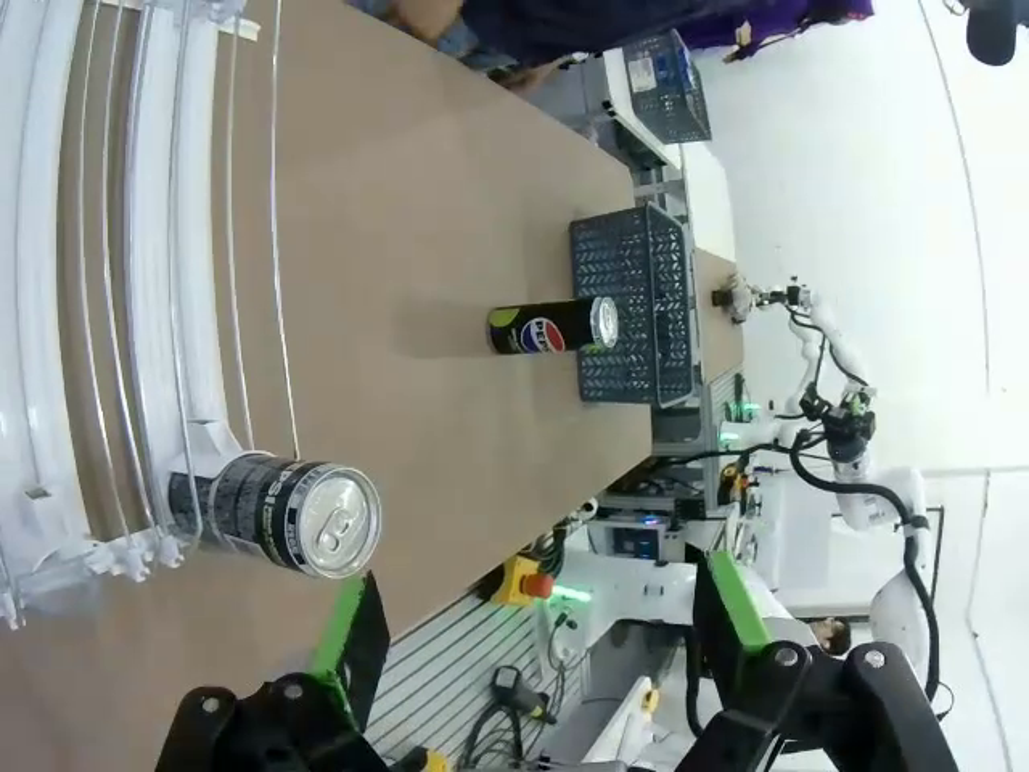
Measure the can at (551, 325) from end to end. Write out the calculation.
True size ~ 14.8 cm
Endpoints: (489, 328), (618, 322)
Apparent size = sqrt((618 - 489)**2 + (328 - 322)**2) = 129 px
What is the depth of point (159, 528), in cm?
31.1
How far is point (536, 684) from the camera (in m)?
1.026
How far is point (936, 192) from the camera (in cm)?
345.6
